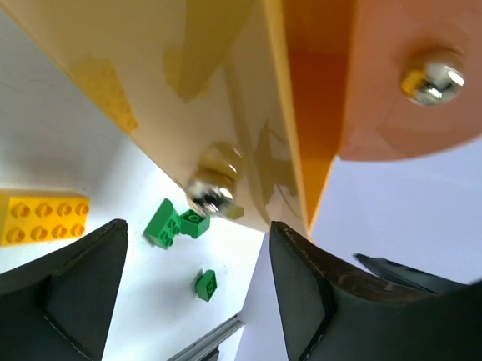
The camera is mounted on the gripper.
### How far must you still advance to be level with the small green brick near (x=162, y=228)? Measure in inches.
4 in forward.

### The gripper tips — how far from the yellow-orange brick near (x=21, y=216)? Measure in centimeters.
Close to 12 cm.

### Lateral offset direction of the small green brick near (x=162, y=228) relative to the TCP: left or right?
Left.

